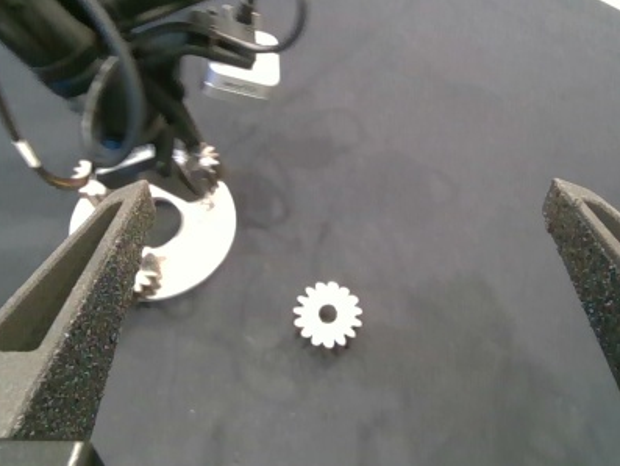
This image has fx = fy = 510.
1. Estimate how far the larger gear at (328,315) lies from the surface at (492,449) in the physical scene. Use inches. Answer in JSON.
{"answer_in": 6.0}
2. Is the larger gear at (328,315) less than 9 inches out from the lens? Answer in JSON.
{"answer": false}
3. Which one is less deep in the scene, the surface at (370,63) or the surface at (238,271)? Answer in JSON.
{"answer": "surface at (238,271)"}
